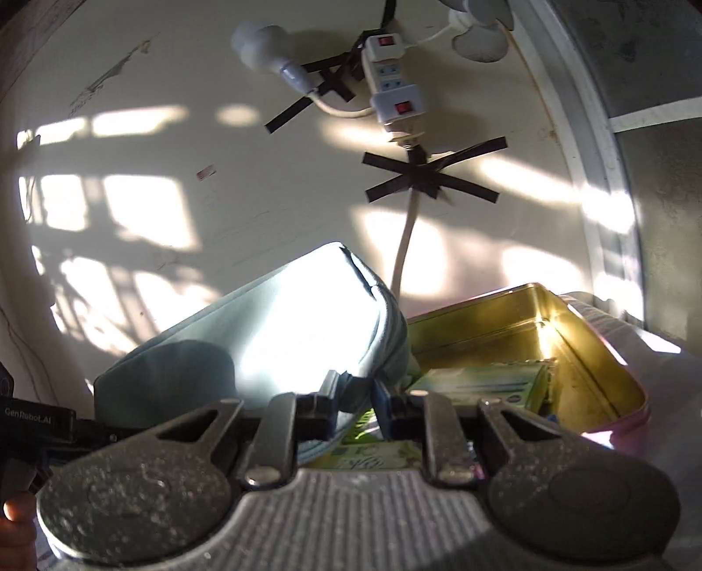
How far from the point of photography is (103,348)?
532mm

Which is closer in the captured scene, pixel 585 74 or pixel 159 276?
pixel 585 74

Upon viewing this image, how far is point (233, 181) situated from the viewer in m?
0.447

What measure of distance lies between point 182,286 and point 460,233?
1.494ft

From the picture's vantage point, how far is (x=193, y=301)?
1.634ft

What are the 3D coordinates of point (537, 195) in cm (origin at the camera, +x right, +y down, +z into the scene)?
(28.1, -17.0, 44.0)

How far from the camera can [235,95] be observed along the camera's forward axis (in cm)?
41.0

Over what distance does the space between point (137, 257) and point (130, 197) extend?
10.9 cm

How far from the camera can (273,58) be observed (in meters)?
0.337

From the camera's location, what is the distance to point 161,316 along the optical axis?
0.508 m

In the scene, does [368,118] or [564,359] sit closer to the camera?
[564,359]

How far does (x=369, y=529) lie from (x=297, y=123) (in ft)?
1.622

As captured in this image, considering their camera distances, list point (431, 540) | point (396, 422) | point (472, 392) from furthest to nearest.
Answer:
point (472, 392) → point (396, 422) → point (431, 540)

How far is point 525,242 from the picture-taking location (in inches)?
18.12

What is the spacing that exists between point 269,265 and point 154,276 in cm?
22.2

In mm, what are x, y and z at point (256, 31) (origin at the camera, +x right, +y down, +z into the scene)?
(-142, -373, 314)

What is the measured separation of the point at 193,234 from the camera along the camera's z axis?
469 millimetres

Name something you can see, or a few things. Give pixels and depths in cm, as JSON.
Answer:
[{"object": "green printed packet", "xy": [483, 381], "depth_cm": 26.5}]
